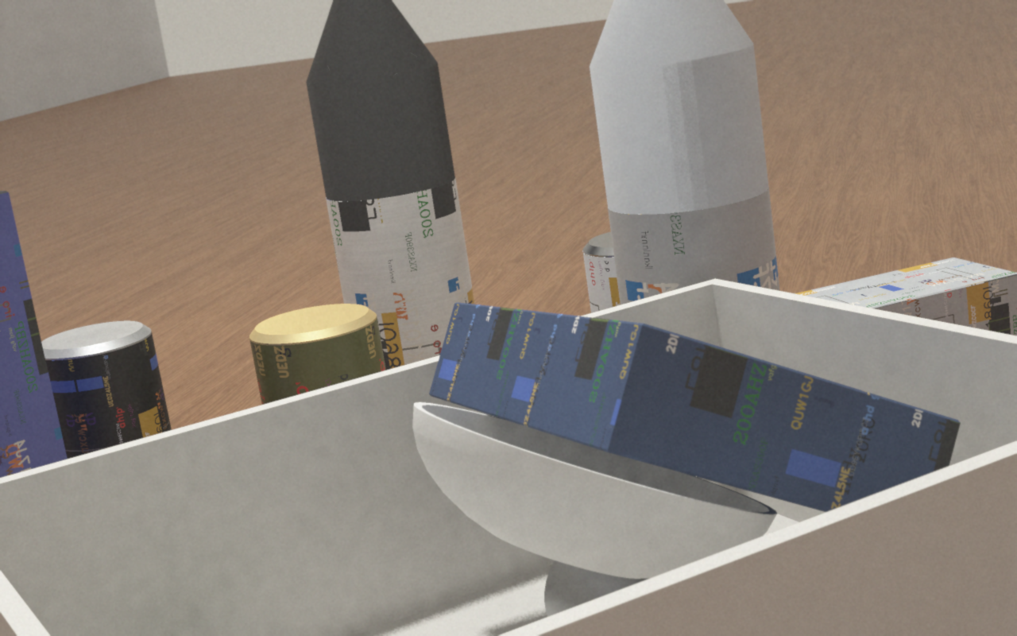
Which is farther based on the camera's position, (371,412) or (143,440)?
(371,412)

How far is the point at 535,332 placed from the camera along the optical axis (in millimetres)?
603

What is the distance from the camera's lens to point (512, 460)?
20.36 inches

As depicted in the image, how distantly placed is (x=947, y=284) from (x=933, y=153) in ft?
2.942

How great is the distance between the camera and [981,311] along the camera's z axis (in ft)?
3.123

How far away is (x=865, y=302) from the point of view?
3.086ft

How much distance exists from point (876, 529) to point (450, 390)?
0.237m

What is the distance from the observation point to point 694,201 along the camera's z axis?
82.2cm

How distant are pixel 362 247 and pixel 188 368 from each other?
0.335m

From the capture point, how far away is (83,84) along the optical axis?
5.114m

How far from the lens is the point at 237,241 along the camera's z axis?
6.262ft

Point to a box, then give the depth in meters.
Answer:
(687, 405), 0.521 meters

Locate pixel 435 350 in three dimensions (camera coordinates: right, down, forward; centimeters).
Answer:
(-4.9, 2.2, 104.9)

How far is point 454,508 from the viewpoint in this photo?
29.67 inches

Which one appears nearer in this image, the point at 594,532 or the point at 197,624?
the point at 594,532

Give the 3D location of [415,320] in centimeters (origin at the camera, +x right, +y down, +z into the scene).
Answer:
(-6.1, 0.2, 104.2)

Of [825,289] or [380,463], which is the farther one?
[825,289]

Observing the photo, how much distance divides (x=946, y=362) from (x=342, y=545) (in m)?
0.281
